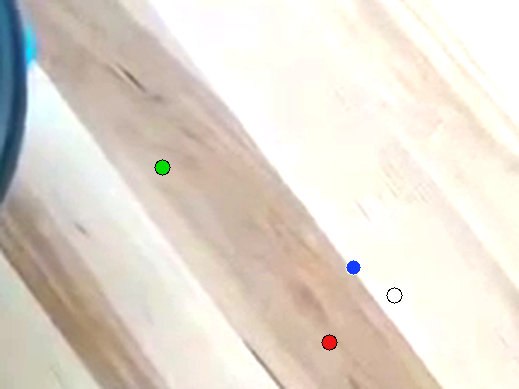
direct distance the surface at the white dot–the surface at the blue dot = 1.7 centimetres
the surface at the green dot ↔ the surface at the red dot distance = 8.3 centimetres
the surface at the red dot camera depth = 26.5 centimetres
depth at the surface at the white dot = 26.9 centimetres
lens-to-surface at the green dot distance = 28.8 centimetres
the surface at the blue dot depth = 27.4 centimetres
